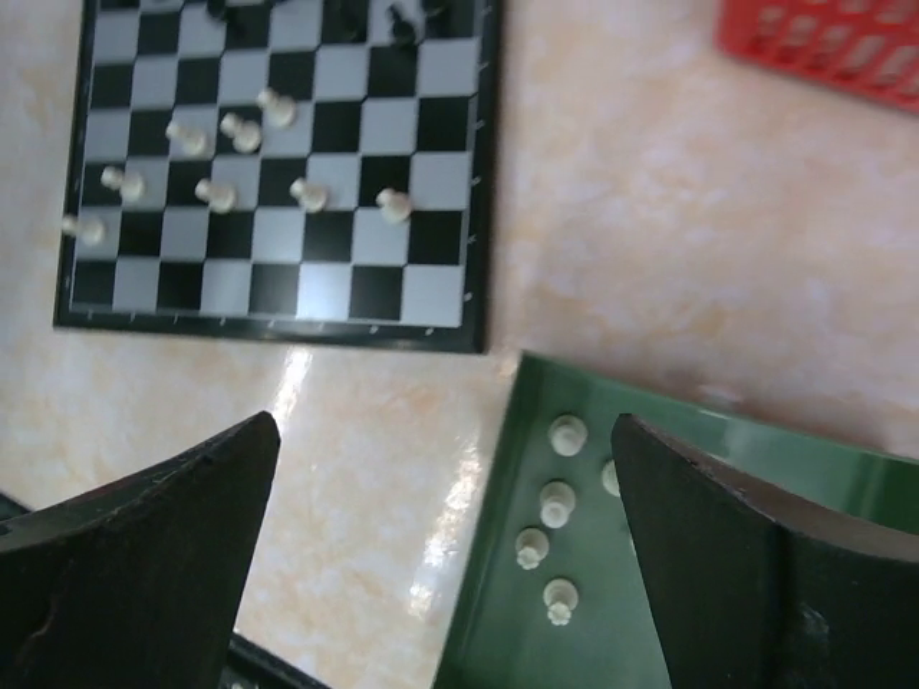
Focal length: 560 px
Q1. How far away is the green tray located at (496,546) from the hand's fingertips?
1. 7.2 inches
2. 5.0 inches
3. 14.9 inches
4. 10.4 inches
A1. 1. 7.2 inches

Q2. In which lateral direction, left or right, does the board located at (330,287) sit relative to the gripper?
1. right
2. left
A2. 2. left

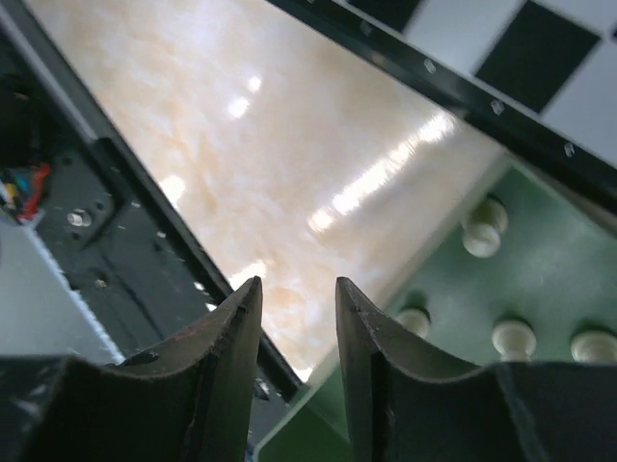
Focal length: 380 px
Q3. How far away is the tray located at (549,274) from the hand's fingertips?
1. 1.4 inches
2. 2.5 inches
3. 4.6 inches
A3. 3. 4.6 inches

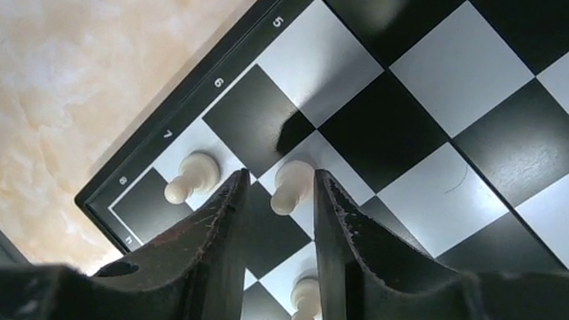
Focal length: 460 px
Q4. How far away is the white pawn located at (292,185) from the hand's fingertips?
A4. 0.5 inches

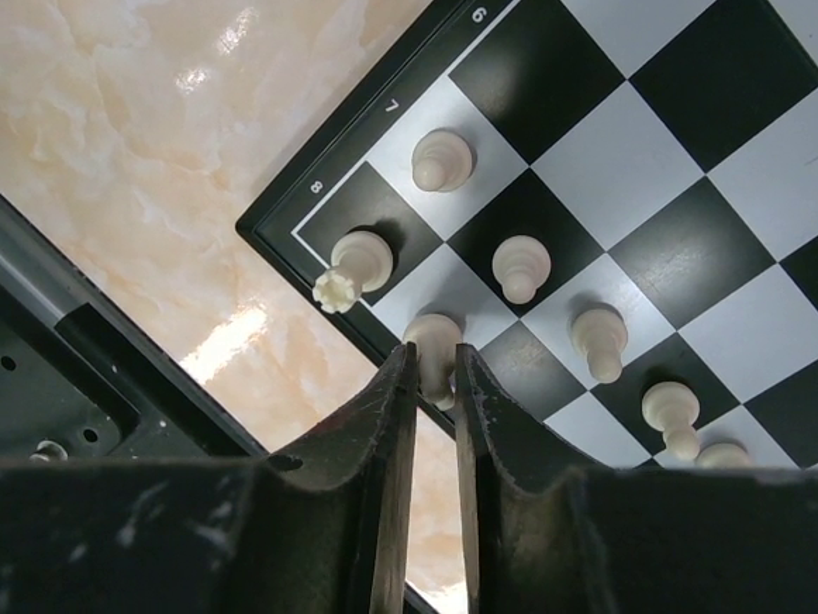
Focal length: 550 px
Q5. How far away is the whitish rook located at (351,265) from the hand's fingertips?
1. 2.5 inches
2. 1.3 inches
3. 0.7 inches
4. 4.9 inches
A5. 2. 1.3 inches

